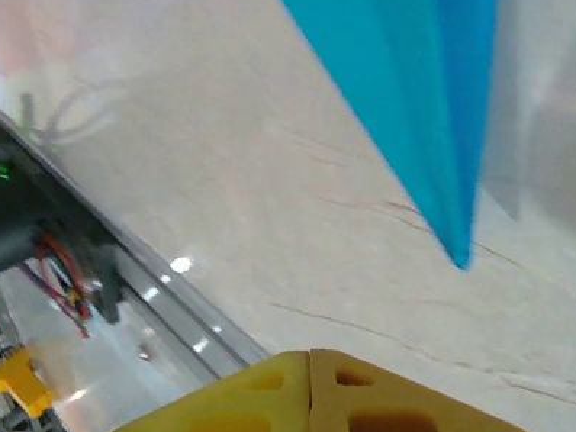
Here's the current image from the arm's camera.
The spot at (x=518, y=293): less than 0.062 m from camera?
No.
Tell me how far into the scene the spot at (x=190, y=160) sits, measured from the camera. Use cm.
Looks like 19.3 cm.
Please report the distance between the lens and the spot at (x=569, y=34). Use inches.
Roughly 3.2 in.
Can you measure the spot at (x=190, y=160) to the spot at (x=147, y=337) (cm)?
About 16.1 cm.
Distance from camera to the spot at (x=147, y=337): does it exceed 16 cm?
Yes.
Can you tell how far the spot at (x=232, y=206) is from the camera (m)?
I'd say 0.185 m.
